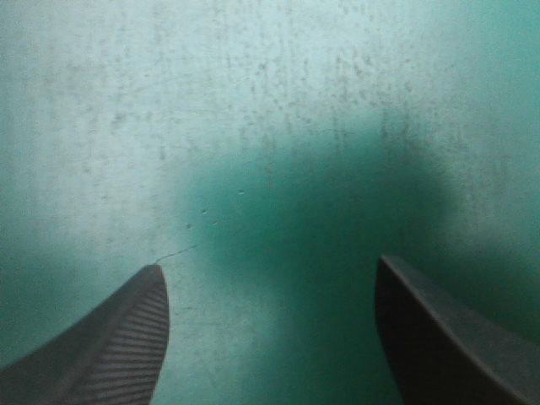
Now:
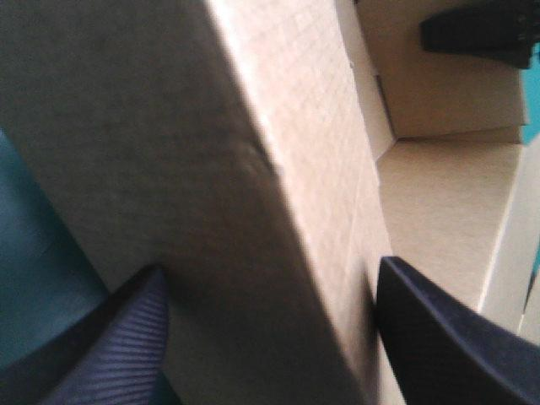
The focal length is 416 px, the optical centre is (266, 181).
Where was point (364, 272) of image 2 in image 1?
moved
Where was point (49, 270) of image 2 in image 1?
hidden
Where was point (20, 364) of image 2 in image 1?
on the gripper
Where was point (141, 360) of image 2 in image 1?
on the gripper
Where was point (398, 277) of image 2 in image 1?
on the gripper
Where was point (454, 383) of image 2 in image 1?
on the gripper
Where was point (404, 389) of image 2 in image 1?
on the gripper
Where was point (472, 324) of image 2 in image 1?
on the gripper
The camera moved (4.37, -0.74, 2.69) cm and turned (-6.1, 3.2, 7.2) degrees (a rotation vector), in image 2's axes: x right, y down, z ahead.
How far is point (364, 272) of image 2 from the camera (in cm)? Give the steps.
In image 1: it moved, so can't triangulate
Estimated depth ≈ 12.3 cm
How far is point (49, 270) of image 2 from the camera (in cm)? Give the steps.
In image 1: hidden, so can't triangulate
Estimated depth ≈ 21.8 cm
